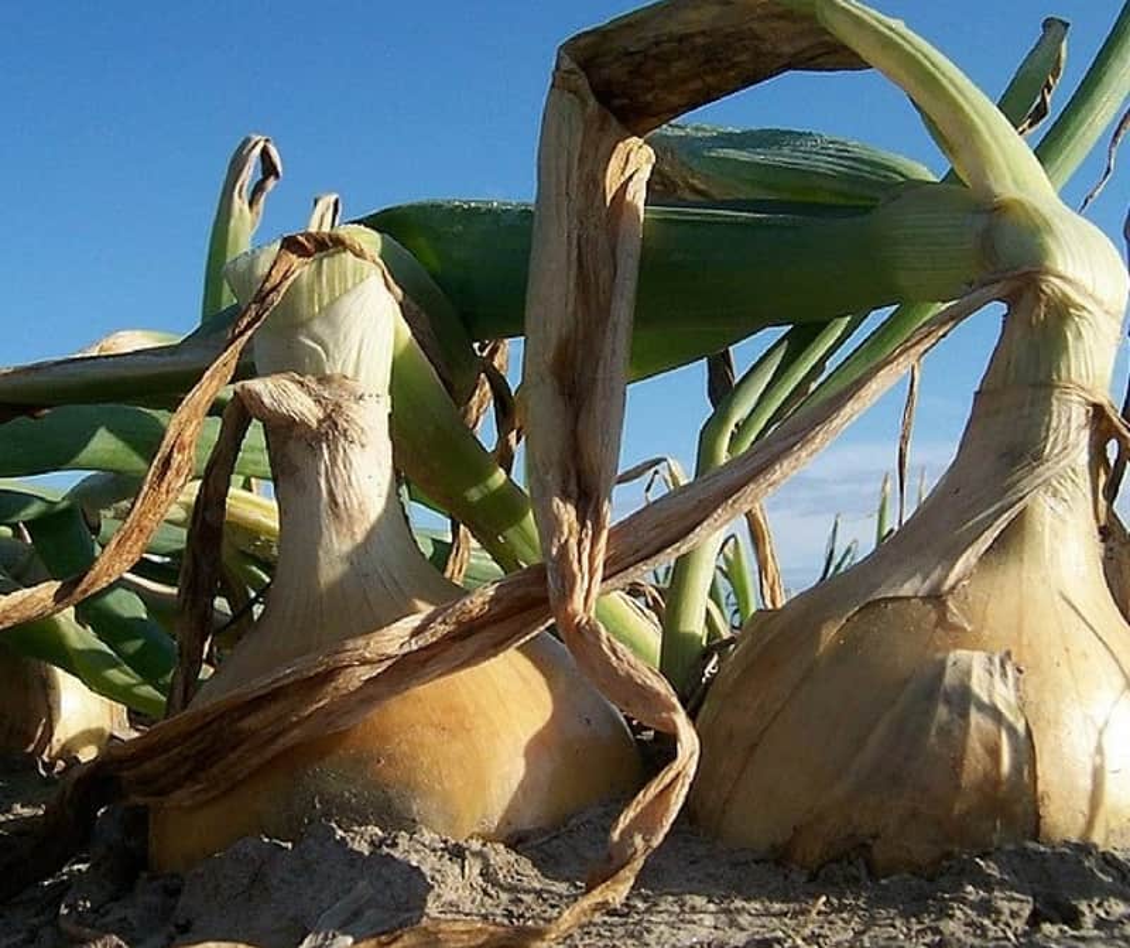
Operator: Could you tell me how far apart the curved green stalk at pixel (238,216) and the onion at pixel (363,587) really are? No need to be exact.
Robot: 29cm
Operator: Could you tell me how far apart the onion neck at pixel (331,527) and the dried brown leaf at pixel (907,435) really are? No need to be exact.
Robot: 19cm
Operator: Could you tell me how far apart the surface at (1034,342) and the surface at (581,756) really are? No need to be exact.
Robot: 13cm
Operator: Could you tell me how far apart the surface at (722,64) and the surface at (1012,548) really are? No need to be exact.
Robot: 13cm
Operator: Can you tell how far the curved green stalk at pixel (238,216) is from the camera? No need to be exact.
Robot: 80cm
Operator: What depth would a depth sensor at the camera report for the onion at pixel (363,587)? No need to be exact.
Robot: 54cm
Operator: closer to camera: the onion neck at pixel (331,527) or the dried brown leaf at pixel (907,435)?
Robot: the onion neck
